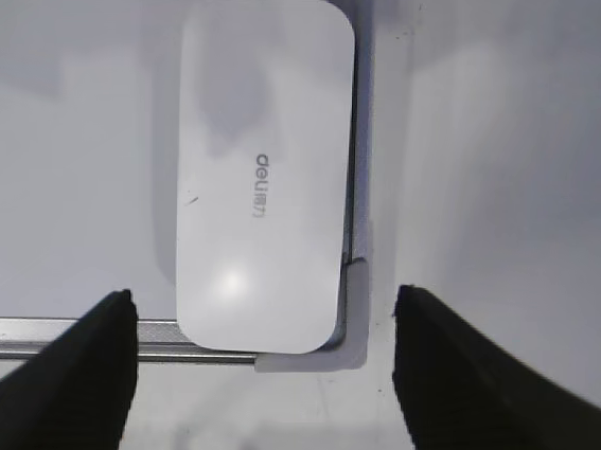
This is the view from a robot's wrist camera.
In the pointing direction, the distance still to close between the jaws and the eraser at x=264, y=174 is 7.4cm.
